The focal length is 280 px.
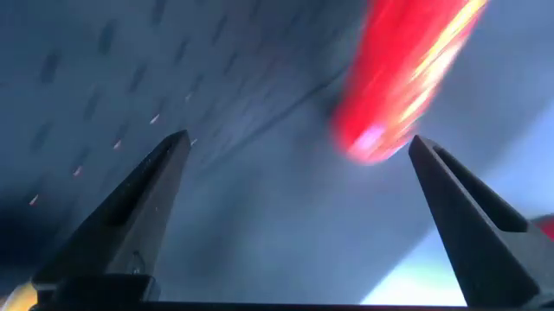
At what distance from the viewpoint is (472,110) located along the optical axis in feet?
0.821

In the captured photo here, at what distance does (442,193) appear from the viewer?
0.102 metres

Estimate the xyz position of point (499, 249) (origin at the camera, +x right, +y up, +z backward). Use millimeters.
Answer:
(59, -24, -76)

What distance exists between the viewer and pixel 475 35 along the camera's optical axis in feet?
0.899

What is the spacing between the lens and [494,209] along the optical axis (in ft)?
0.284

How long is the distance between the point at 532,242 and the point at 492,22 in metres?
0.296

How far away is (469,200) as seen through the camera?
3.47 inches

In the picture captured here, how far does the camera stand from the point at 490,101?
0.251 m

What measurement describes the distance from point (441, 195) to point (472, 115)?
0.633ft

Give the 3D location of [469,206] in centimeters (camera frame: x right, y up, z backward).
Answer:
(5.9, -1.5, -8.8)

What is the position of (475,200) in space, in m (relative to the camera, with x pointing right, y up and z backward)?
(0.063, -0.013, -0.091)

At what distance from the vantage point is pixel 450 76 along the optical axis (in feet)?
0.850

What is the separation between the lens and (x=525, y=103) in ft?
0.813

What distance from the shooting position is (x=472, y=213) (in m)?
0.086

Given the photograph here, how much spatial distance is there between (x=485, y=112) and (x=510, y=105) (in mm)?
22
